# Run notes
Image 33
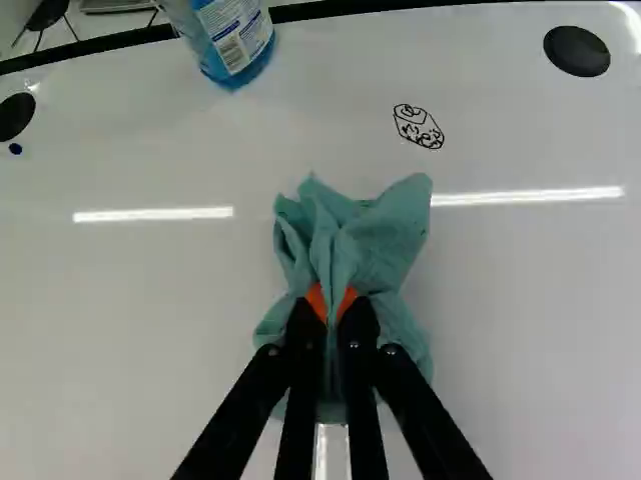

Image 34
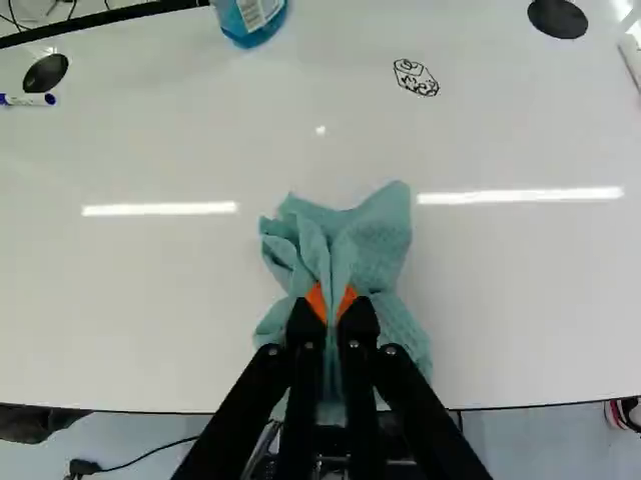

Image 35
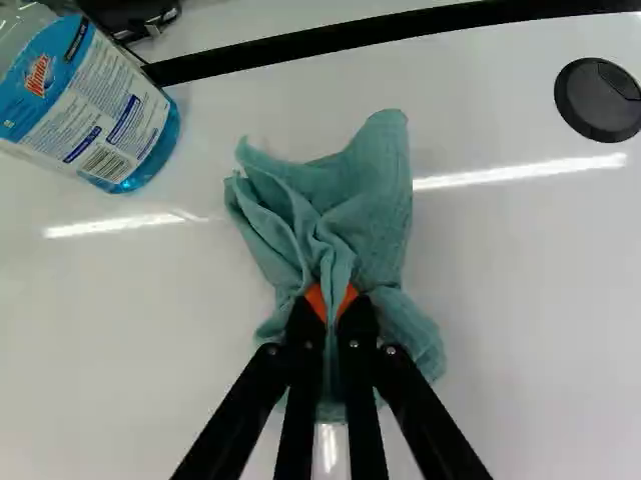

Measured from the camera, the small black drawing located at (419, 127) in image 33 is 29 centimetres away.
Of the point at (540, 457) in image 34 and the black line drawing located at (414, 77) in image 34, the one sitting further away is the point at (540, 457) in image 34.
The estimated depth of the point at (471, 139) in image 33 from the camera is 28 centimetres.
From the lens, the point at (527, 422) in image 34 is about 84 centimetres away.
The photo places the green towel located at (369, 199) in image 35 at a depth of 16 centimetres.
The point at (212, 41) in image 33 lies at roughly 26 centimetres from the camera.
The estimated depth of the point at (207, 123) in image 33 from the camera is 31 centimetres.
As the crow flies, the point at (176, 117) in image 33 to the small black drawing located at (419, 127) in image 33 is 32 centimetres.
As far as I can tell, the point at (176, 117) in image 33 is 32 centimetres from the camera.
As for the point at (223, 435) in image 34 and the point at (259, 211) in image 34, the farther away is the point at (259, 211) in image 34.
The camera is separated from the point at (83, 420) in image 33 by 24 centimetres.
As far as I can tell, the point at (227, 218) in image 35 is 23 centimetres from the camera.
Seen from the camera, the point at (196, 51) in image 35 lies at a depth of 25 centimetres.
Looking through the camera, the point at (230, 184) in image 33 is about 29 centimetres away.
